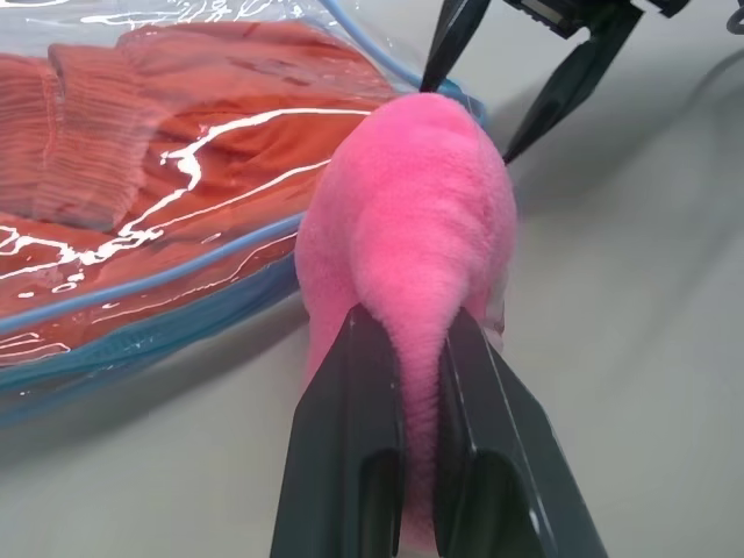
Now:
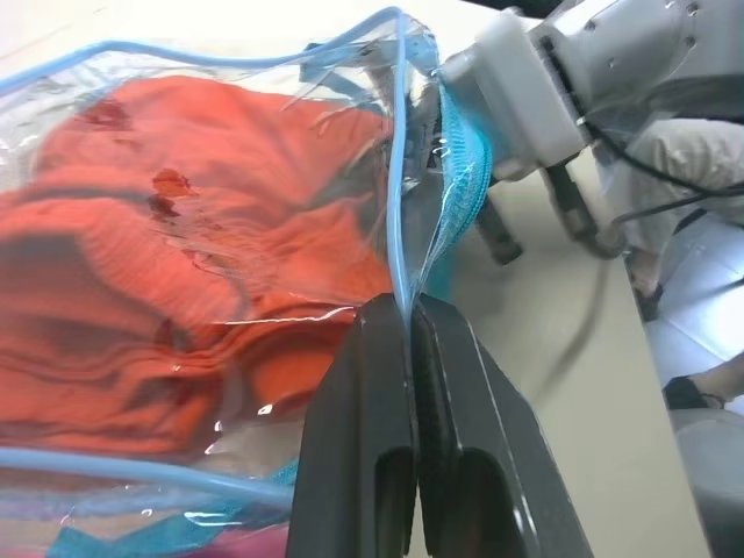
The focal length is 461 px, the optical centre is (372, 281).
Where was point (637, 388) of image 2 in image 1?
out of view
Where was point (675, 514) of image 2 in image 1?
out of view
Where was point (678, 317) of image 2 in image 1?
out of view
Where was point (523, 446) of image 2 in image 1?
on the gripper
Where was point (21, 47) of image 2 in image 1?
out of view
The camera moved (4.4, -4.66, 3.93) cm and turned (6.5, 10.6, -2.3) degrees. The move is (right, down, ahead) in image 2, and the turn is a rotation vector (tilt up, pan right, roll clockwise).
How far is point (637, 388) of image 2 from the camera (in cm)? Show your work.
Match in image 1: out of view, so can't triangulate
Depth by eye ~ 20.6 cm
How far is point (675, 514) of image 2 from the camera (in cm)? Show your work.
Match in image 1: out of view, so can't triangulate
Depth by eye ~ 17.1 cm
